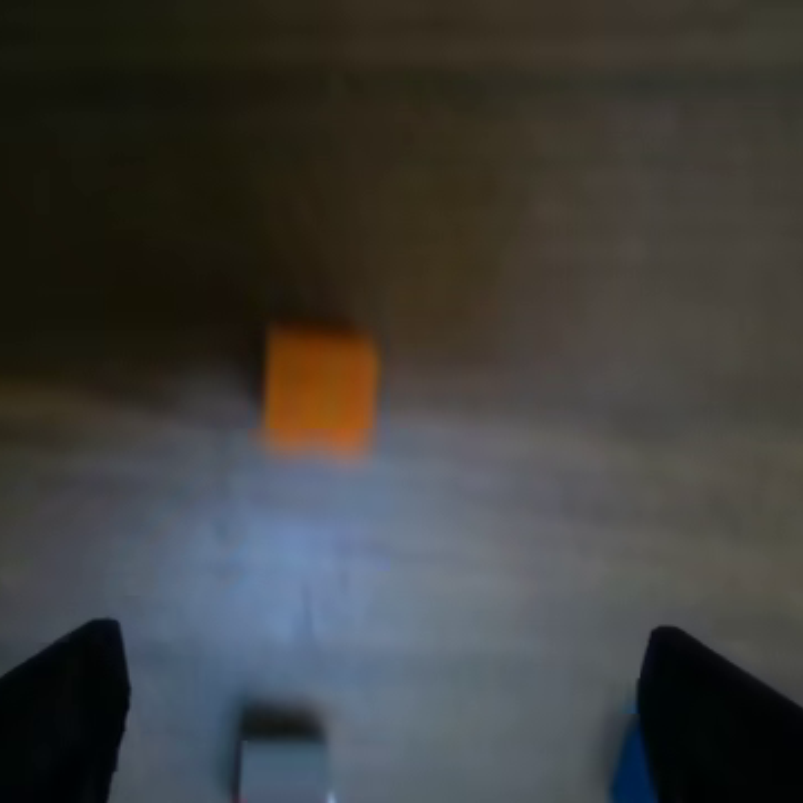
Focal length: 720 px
### In order to align with the plain orange cube, should the arm translate left or right?
left

### how much further does the gripper need to advance to be level with the plain orange cube
Use centimeters.
8.8

